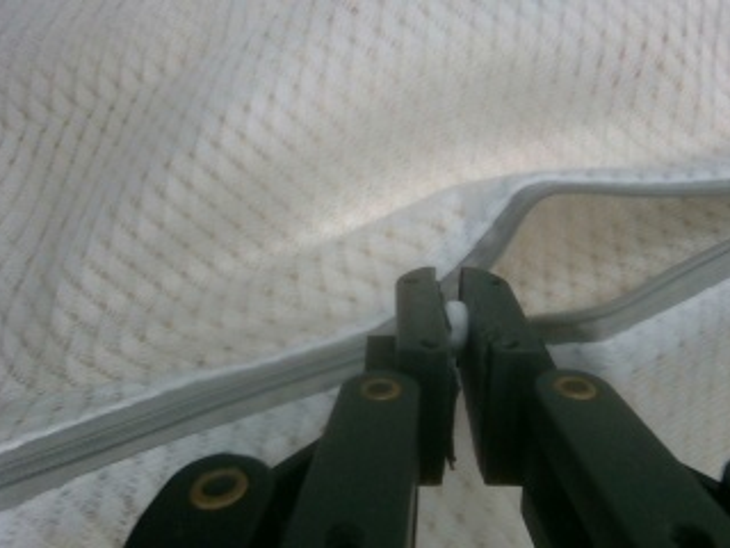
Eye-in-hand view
Would you say the point at [341, 261] or the point at [69, 418] is farther from the camera? Use a full sentence. Of the point at [341, 261] and the point at [69, 418], the camera is farther from the point at [341, 261].
What's the camera's distance to the point at [402, 286]? Use a full sentence. From the lens, the point at [402, 286] is about 93 millimetres away.
How far apart, point to point, are the point at [573, 425] and the point at [67, 336]? Use a full sentence. A string stretched from the point at [573, 425] to the point at [67, 336] would measure 127 millimetres.
Please compare the point at [573, 425] and the point at [580, 176] and say which is nearer to the camera. Use a full sentence. Comparing the point at [573, 425] and the point at [580, 176], the smaller distance from the camera belongs to the point at [573, 425].
